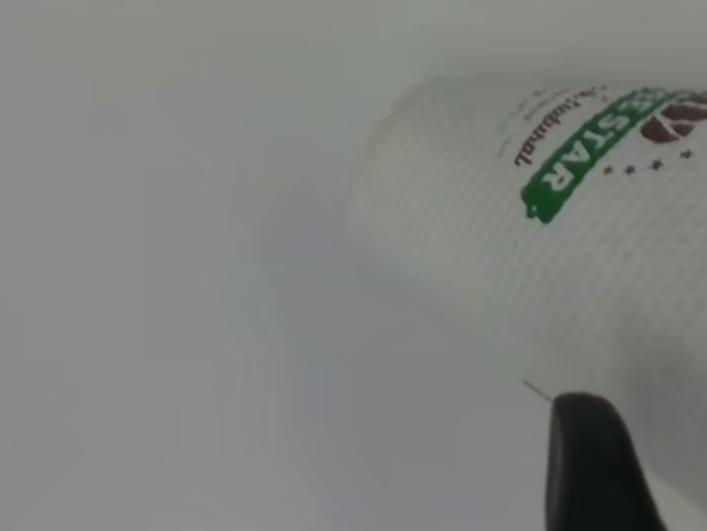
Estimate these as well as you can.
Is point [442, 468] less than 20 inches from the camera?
Yes
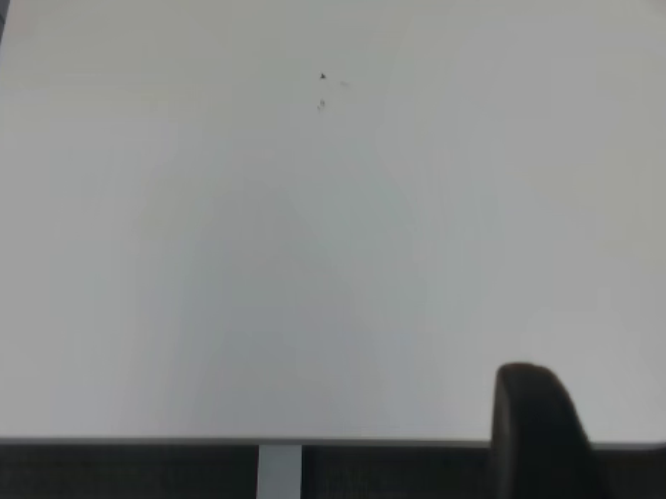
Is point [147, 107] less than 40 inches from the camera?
Yes
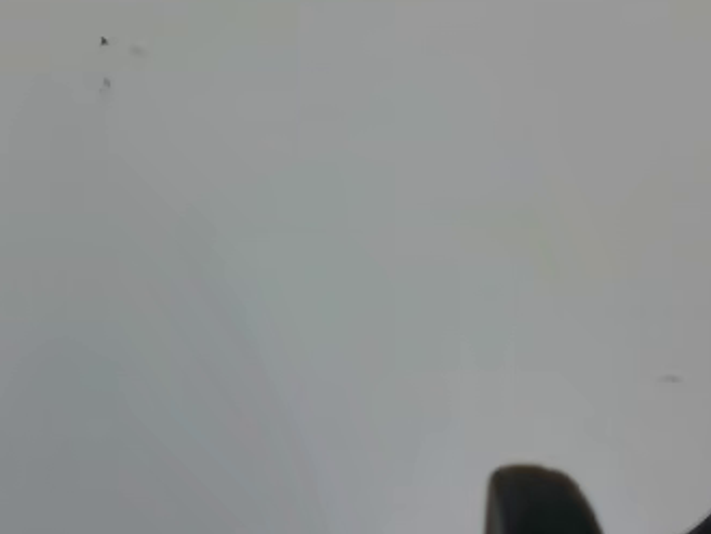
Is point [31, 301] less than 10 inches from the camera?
No
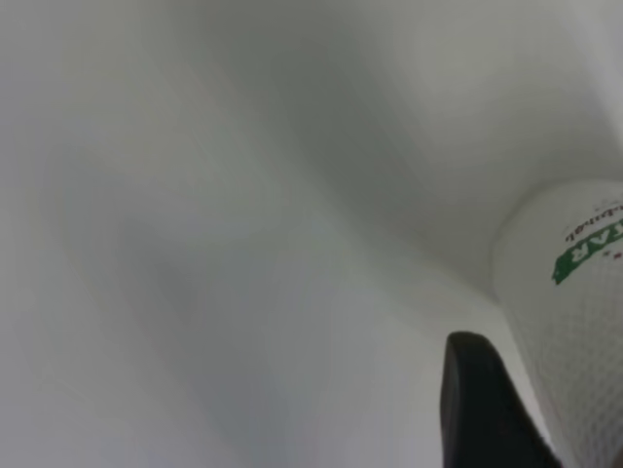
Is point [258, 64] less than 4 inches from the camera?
No
